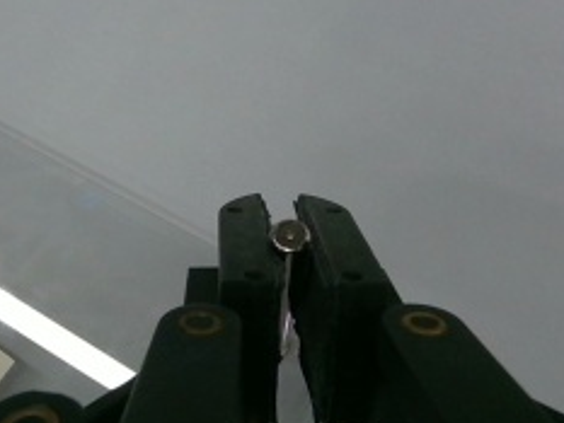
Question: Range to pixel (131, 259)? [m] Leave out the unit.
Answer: 0.145

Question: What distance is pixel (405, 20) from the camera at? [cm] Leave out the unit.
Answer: 16.3

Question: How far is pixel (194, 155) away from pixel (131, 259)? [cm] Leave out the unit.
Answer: 3.5

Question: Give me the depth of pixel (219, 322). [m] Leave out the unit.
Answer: 0.071

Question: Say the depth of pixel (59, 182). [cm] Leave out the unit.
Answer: 15.3

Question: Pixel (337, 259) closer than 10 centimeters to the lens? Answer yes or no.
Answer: yes

